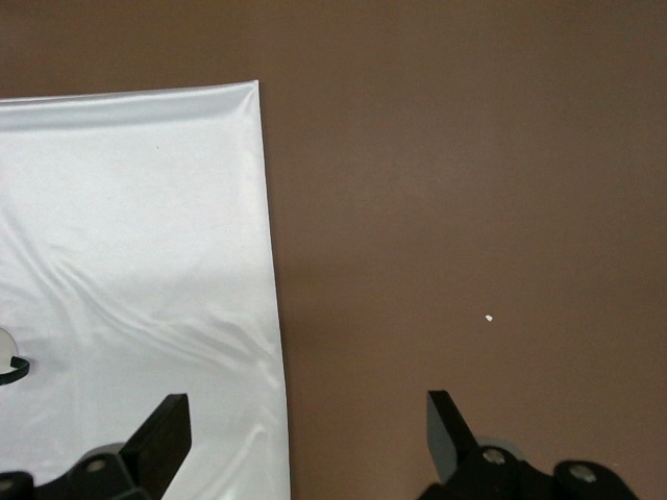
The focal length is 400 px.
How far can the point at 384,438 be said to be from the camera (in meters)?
0.594

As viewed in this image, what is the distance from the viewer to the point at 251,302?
1.894 feet

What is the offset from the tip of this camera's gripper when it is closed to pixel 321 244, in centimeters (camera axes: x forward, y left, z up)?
(40.9, 1.0, 7.0)

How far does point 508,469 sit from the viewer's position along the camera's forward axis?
9.9 centimetres

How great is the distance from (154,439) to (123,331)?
0.531 metres

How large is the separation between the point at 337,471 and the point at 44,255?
53.1 cm

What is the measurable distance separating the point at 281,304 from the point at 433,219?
247 mm

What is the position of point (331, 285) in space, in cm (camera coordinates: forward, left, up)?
(57.8, 0.6, -4.9)

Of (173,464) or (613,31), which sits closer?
(173,464)

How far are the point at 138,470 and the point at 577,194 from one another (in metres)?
0.617

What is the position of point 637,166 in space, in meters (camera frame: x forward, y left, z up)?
(0.559, -0.422, 0.120)

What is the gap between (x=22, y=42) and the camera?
1.825 ft

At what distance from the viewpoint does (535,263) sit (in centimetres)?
57.1

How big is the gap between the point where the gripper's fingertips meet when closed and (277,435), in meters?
0.482

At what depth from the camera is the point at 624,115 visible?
1.816ft

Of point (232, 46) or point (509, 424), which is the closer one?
point (232, 46)

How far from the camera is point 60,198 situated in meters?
0.569

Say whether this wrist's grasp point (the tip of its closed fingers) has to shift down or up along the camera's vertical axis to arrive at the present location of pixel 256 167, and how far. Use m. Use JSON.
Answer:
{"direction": "up", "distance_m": 0.178}

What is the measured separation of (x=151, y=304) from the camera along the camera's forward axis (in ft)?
1.900

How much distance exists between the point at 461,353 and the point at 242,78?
498 mm

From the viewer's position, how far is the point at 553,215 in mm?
566

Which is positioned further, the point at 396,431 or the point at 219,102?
the point at 396,431

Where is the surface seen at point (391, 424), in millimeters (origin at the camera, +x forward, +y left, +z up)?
(592, -82, -255)

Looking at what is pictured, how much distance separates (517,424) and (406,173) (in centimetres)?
40.2

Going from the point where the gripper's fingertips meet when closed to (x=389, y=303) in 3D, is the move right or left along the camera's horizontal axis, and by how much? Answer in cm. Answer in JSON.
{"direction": "right", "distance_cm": 8.7}
